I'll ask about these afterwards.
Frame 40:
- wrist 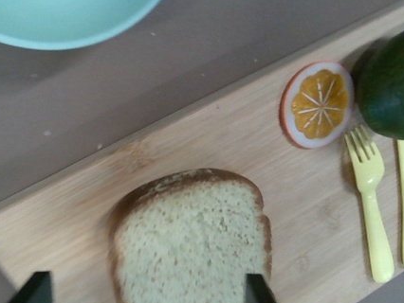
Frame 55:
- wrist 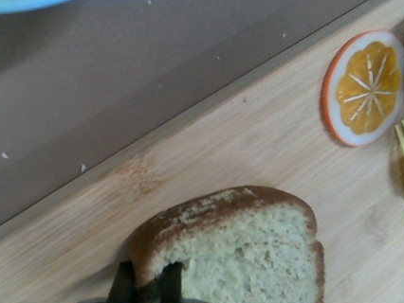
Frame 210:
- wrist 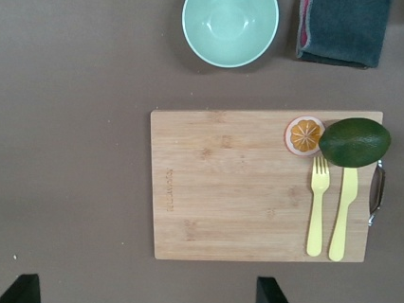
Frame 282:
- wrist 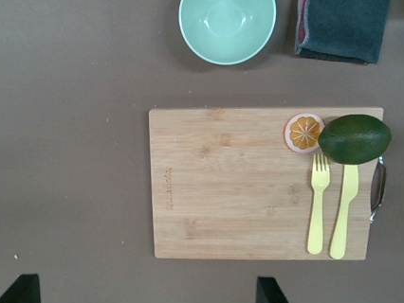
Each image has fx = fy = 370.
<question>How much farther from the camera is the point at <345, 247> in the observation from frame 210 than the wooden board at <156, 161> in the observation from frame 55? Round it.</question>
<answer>43 cm</answer>
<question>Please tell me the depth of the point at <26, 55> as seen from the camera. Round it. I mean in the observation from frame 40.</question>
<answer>Approximately 19 cm</answer>
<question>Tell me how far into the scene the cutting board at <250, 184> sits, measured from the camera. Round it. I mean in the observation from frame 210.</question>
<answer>Approximately 56 cm</answer>
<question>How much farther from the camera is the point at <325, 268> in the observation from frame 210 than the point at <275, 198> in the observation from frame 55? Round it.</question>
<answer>44 cm</answer>
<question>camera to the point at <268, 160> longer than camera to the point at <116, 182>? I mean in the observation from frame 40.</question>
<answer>Yes</answer>
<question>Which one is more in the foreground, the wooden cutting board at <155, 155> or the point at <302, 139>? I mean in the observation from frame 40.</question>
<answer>The wooden cutting board at <155, 155></answer>
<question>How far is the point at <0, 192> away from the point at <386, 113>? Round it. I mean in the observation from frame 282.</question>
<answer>Approximately 60 cm</answer>
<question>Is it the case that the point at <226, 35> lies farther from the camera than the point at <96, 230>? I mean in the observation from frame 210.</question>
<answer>No</answer>
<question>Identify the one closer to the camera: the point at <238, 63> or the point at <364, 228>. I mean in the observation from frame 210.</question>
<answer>The point at <238, 63></answer>
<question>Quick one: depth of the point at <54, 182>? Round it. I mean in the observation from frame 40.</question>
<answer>Approximately 20 cm</answer>
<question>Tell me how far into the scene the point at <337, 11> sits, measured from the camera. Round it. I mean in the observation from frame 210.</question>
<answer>Approximately 49 cm</answer>
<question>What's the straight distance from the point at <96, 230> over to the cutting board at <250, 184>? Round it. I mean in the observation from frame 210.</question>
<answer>Approximately 26 cm</answer>
